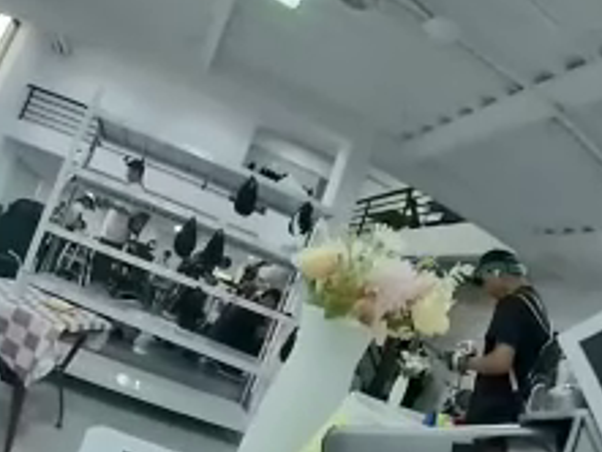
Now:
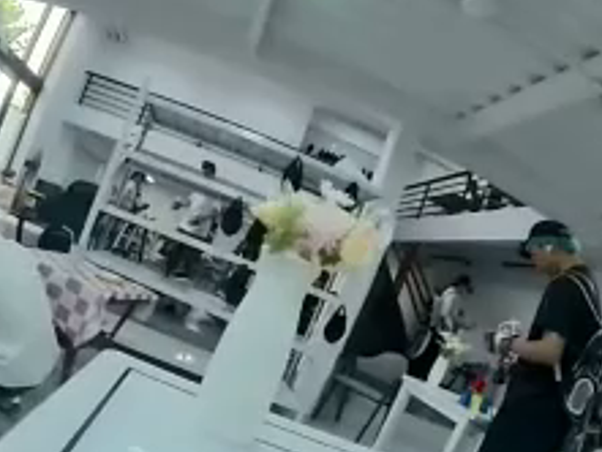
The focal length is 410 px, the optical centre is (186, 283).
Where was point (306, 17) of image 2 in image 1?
[262, 35]
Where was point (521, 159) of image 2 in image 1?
[466, 177]
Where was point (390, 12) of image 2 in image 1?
[350, 32]
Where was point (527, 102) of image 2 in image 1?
[478, 123]
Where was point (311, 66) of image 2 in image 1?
[264, 85]
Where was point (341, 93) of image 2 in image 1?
[291, 112]
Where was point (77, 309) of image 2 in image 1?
[26, 343]
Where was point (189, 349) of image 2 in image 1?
[137, 375]
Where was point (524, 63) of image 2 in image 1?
[478, 86]
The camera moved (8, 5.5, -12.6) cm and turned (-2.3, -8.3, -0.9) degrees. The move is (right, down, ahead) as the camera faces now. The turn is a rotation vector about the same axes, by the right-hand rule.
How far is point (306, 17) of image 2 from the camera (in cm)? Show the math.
In image 1: (262, 35)
Lens distortion: too large to triangulate
Depth by eye ~ 271.5 cm
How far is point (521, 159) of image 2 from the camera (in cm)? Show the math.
In image 1: (466, 177)
Lens distortion: too large to triangulate
Depth by eye ~ 310.5 cm
